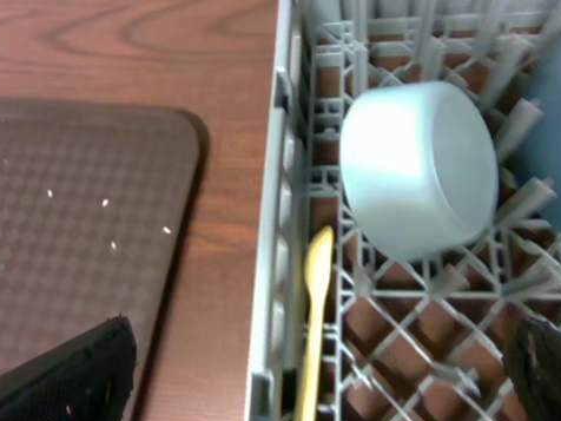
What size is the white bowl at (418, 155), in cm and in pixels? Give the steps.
Physical size ≈ 9.8 cm
Edge pixels: (398, 86), (439, 251)
Size in the image = √((439 - 398)² + (251 - 86)²) = 170 px
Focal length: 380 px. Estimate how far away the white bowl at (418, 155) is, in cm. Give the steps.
Depth = focal length × physical size / size in the image = 380 × 9.8 / 170 = 21.9 cm
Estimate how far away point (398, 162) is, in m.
0.203
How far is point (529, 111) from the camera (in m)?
0.234
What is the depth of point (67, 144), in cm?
37.1
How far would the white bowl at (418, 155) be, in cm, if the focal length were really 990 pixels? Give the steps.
Depth = focal length × physical size / size in the image = 990 × 9.8 / 170 = 57.1 cm
